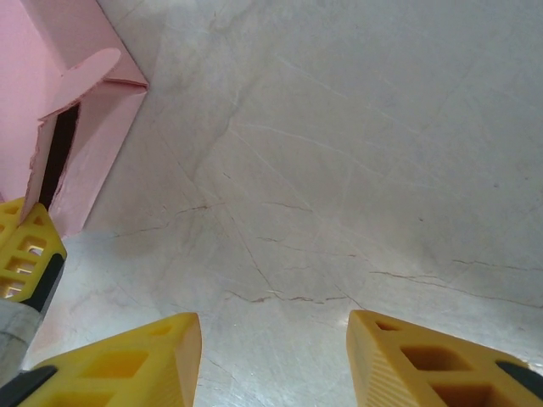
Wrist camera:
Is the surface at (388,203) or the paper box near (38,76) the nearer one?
surface at (388,203)
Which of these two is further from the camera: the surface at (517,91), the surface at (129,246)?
surface at (129,246)
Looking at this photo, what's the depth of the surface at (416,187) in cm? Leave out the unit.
10.8
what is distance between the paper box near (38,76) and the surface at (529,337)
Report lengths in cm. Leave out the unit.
23.0
